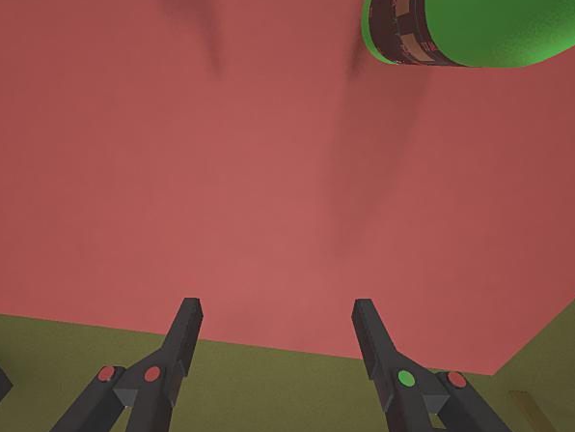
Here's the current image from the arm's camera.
Seen from the camera, the bottle at (485, 9) lies at a depth of 69mm.
The surface at (487, 60) and the surface at (263, 307) differ in depth, and the closer of them is the surface at (487, 60).
Measured from the camera, the closer of the surface at (60, 233) and the surface at (11, 362) is the surface at (60, 233).
The distance between the lens and the surface at (285, 150) is 183mm.
The segment joining the bottle at (485, 9) and the surface at (11, 362) has a length of 2746mm.
Of the surface at (456, 39) and the surface at (96, 278), the one sitting further away is the surface at (96, 278).
